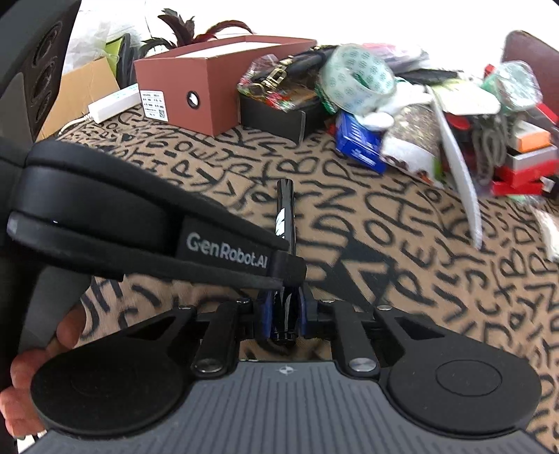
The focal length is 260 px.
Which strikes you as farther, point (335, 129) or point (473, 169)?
point (335, 129)

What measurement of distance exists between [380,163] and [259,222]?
0.14 m

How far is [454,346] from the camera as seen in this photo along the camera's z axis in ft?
0.18

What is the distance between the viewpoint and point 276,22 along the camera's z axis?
1.443 feet

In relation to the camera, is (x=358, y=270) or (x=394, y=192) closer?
(x=358, y=270)

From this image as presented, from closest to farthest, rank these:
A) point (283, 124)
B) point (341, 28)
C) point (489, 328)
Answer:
point (489, 328) < point (283, 124) < point (341, 28)

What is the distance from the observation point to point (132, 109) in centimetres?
44.8

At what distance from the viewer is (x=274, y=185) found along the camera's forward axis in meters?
0.25

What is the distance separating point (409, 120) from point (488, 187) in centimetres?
12.5

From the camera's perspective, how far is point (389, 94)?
27.2cm

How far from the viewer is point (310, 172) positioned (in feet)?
0.87

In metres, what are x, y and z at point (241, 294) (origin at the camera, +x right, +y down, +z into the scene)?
(-0.030, 0.044, 0.164)

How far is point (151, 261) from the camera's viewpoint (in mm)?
43

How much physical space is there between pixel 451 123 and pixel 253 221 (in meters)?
0.25

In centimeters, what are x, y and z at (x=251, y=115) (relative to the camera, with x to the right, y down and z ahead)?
(-4.8, -14.9, 32.7)

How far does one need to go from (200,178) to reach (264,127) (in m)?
0.12

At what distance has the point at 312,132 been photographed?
12.80 inches

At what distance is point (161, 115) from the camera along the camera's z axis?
351 millimetres

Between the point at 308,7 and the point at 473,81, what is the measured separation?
0.34m

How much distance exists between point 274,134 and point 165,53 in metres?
0.27

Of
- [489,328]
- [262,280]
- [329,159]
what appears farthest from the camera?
[329,159]

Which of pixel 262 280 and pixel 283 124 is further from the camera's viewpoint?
pixel 283 124

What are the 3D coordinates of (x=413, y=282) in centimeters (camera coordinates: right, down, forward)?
(9.4, 4.2, 17.4)
